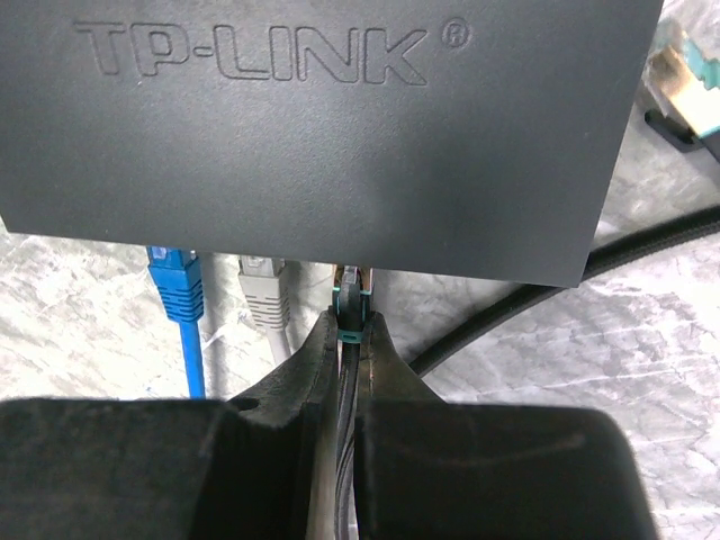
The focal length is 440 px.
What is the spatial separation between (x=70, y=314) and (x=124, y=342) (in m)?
0.024

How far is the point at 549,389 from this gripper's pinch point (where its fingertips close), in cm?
7.4

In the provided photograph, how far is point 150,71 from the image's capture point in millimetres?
93

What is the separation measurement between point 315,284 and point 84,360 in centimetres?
11.8

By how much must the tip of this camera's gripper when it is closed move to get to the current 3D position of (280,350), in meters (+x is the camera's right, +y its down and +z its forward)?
(-0.026, 0.011, 0.007)

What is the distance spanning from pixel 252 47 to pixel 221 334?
0.363ft

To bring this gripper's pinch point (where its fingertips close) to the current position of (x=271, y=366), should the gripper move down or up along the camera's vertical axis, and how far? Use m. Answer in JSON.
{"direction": "down", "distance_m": 0.020}

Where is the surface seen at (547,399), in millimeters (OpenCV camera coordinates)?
(64, 47, 158)

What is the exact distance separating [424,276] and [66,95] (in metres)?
0.104

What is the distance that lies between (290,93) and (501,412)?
0.265 feet

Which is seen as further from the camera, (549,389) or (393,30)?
(549,389)

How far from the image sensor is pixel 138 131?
0.331ft

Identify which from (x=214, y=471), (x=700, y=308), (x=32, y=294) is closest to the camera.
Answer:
(x=214, y=471)

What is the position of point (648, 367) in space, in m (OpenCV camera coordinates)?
(0.092, 0.033, 0.144)

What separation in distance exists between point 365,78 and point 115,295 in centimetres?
13.3

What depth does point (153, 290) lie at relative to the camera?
0.163 m

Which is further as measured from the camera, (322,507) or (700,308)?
(700,308)

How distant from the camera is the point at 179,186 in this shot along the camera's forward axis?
4.21 inches

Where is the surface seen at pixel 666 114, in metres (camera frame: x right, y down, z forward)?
(0.070, -0.036, 0.103)

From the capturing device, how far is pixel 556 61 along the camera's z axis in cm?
8.7

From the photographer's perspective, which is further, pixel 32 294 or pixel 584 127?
pixel 32 294

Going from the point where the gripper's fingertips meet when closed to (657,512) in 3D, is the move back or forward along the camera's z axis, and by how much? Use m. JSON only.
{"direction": "forward", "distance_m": 0.028}

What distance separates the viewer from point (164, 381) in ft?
0.616

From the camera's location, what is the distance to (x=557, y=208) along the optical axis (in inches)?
3.84

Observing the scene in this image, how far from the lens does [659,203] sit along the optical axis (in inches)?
4.64

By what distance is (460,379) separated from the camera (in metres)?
0.160

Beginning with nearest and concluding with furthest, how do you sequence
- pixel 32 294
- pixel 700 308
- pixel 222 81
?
pixel 222 81 < pixel 700 308 < pixel 32 294
